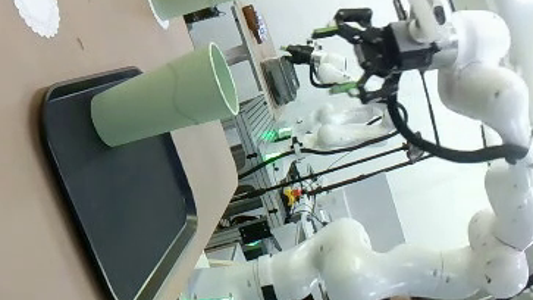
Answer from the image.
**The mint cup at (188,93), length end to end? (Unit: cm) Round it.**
Approximately 16 cm.

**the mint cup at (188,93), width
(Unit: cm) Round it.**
I'd estimate 7 cm.

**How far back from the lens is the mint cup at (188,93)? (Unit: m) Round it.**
I'd estimate 0.55 m.

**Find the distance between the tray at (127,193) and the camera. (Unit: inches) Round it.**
25 in from the camera.

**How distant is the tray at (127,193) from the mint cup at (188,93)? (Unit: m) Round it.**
Best guess: 0.16 m.

